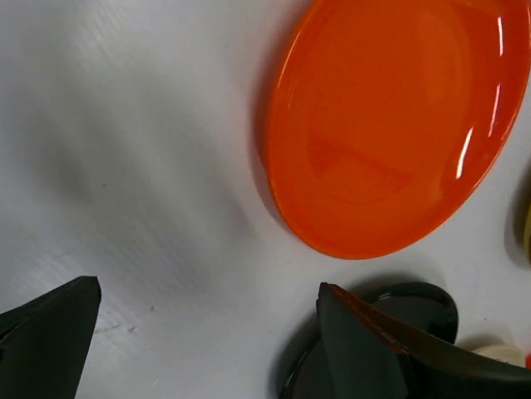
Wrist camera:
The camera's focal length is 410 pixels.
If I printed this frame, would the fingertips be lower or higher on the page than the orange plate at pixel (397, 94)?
Lower.

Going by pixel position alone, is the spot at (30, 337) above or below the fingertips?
Below.

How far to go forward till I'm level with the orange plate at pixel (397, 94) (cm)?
Around 10 centimetres.

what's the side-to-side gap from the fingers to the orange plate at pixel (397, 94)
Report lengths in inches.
Right: 4 inches.

